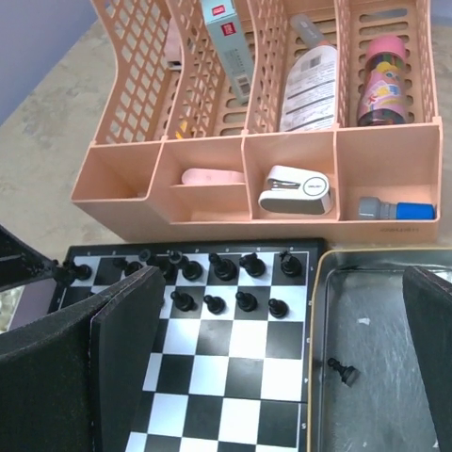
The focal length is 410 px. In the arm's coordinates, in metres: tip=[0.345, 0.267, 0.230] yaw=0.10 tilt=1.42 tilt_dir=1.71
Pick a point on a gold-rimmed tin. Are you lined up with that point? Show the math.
Gold-rimmed tin: pixel (370, 320)
Where the gripper would land if lowered straight down: (350, 374)
Offset right in the image ≈ 0.019 m
Offset up in the image ≈ 0.045 m
Image right, in the arm's axes = (cos(yaw), sin(yaw)) = (cos(0.10), sin(0.10)) = (0.995, 0.100)
Image up, in the arm's axes = (-sin(yaw), cos(yaw)) = (-0.100, 0.995)
Move = offset right · image right + offset up · image up = 0.019 · (0.995, 0.100) + 0.045 · (-0.100, 0.995) = (0.014, 0.047) m
New position = tip + move = (0.345, 0.267) + (0.014, 0.047) = (0.359, 0.314) m
Distance to move = √(0.014² + 0.047²) = 0.049 m
Lined up (within 0.02 m)? 0.049 ≥ 0.02, so no
